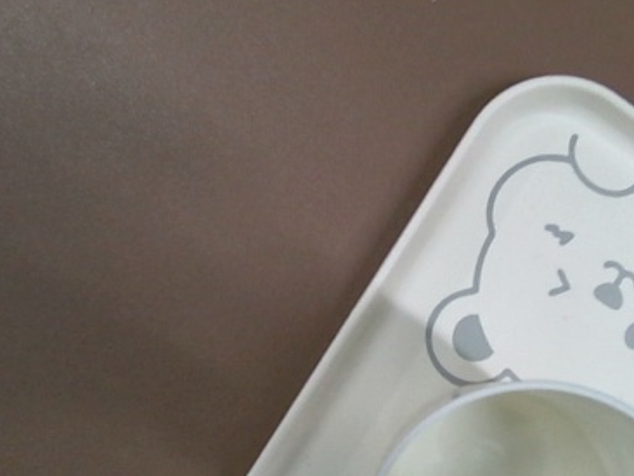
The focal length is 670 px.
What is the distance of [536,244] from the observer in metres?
0.211

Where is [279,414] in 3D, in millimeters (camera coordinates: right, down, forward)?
(-12, 56, 213)

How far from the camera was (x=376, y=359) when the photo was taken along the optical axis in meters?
0.210

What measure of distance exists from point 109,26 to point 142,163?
0.141 feet

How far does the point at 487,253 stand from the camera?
8.32 inches

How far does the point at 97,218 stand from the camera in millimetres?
218

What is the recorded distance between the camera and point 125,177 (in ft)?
0.717

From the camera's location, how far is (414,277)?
0.211 m

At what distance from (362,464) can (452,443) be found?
29 mm

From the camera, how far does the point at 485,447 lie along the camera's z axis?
197 millimetres

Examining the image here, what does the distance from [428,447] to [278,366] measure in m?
0.054

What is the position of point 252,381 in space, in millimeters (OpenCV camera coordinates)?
(-20, 45, 213)

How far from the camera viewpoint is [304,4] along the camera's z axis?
0.725ft

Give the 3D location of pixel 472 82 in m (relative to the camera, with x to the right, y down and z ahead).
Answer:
(0.051, -0.051, 0.218)

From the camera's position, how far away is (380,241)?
215 mm

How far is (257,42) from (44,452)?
0.143 m

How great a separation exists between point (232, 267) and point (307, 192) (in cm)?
3.3
